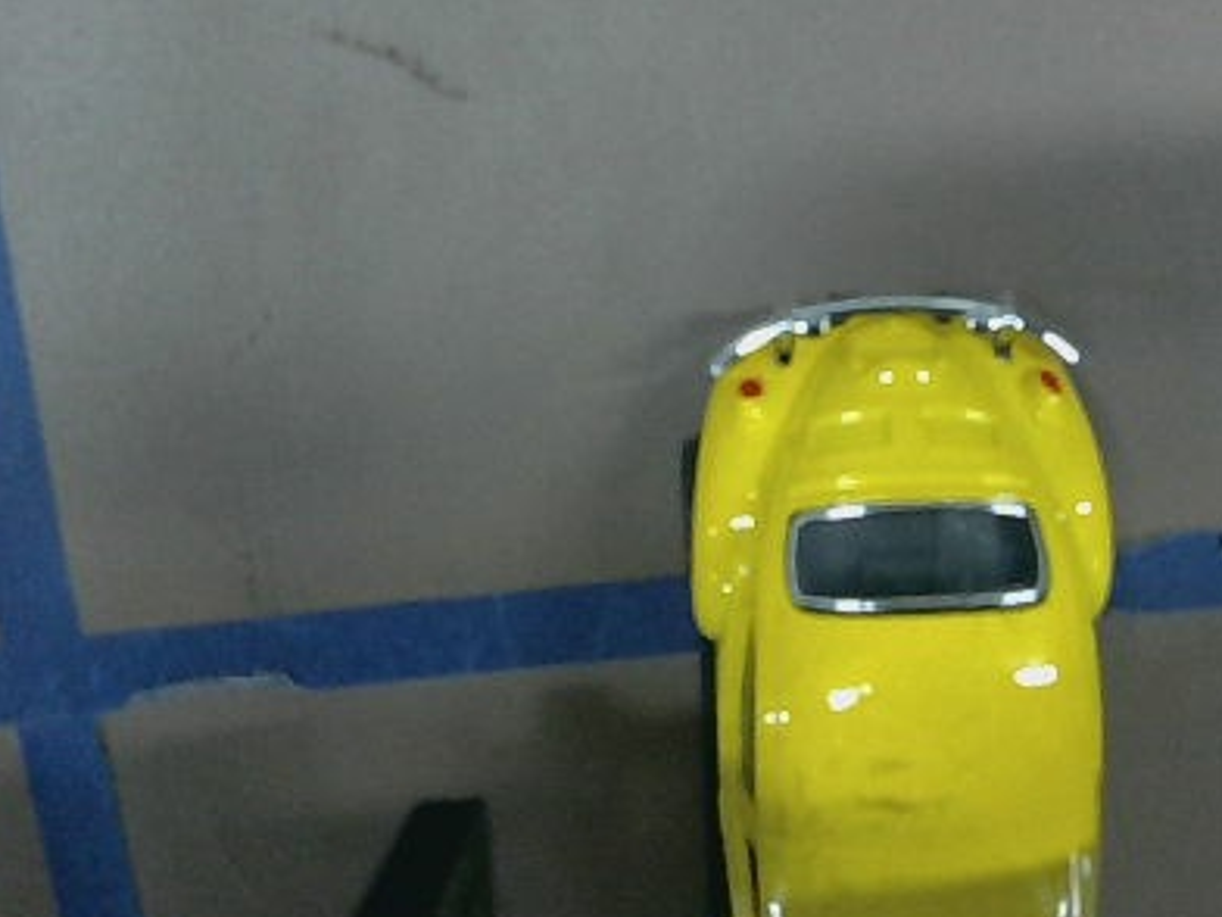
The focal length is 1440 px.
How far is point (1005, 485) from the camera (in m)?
0.150
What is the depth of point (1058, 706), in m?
0.146
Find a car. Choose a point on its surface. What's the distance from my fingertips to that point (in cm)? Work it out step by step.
Where the fingertips would meet: at (911, 838), depth ≈ 16.0 cm
Car: at (899, 541), depth ≈ 14.8 cm
Forward = object depth - fingertip depth = 14.8 - 16.0 = -1.2 cm
Right of the fingertips ≈ -0.2 cm
Down from the fingertips ≈ -3.5 cm
Distance = √(forward² + right² + down²) = √((-1.2)² + (-0.2)² + (-3.5)²) = 3.7 cm
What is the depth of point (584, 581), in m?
0.178
